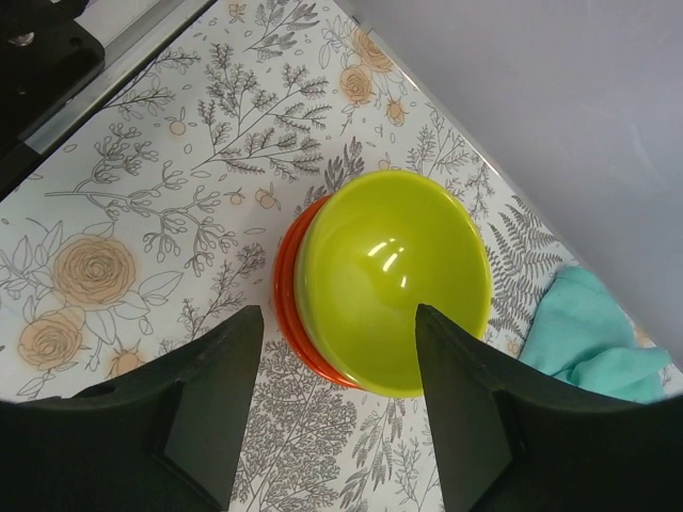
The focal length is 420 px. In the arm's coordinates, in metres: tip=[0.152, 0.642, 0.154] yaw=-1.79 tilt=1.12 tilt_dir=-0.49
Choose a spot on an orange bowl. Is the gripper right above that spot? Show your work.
Orange bowl: pixel (292, 330)
Where the gripper would land: (299, 318)
Gap right in the image ≈ 0.008 m
Gap up in the image ≈ -0.004 m
Image right, in the arm's axes = (cos(yaw), sin(yaw)) = (cos(-1.79), sin(-1.79)) = (-0.217, -0.976)
Image up, in the arm's axes = (-sin(yaw), cos(yaw)) = (0.976, -0.217)
Move = gap right * image right + gap up * image up = 0.008 * (-0.217, -0.976) + (-0.004) * (0.976, -0.217) = (-0.006, -0.007) m
New position = tip + move = (0.152, 0.642) + (-0.006, -0.007) = (0.146, 0.635) m
Length of the move = sqrt((-0.006)^2 + (-0.007)^2) = 0.009 m
Lined up (within 0.02 m)? 0.009 < 0.02, so yes
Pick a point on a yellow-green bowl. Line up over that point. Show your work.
Yellow-green bowl: pixel (392, 244)
Where the gripper would land: (299, 318)
Gap right in the image ≈ 0.073 m
Gap up in the image ≈ 0.047 m
Image right, in the arm's axes = (cos(yaw), sin(yaw)) = (cos(-1.79), sin(-1.79)) = (-0.217, -0.976)
Image up, in the arm's axes = (-sin(yaw), cos(yaw)) = (0.976, -0.217)
Move = gap right * image right + gap up * image up = 0.073 * (-0.217, -0.976) + 0.047 * (0.976, -0.217) = (0.030, -0.081) m
New position = tip + move = (0.152, 0.642) + (0.030, -0.081) = (0.182, 0.561) m
Length of the move = sqrt(0.030^2 + (-0.081)^2) = 0.086 m
Lined up before moving (within 0.02 m)? 0.086 >= 0.02, so no
